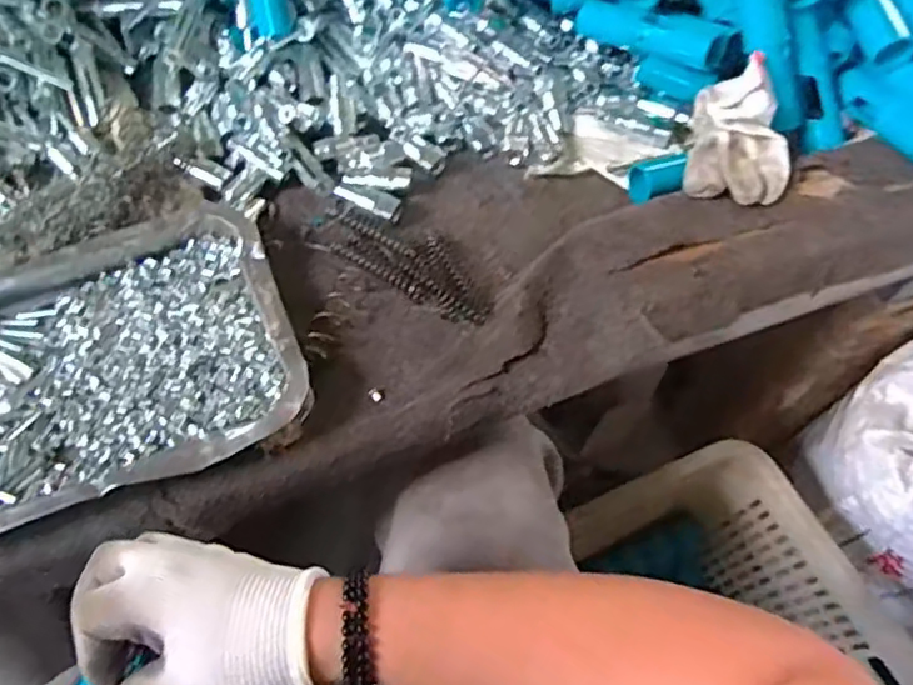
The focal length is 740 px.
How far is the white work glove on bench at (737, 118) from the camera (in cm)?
52.2
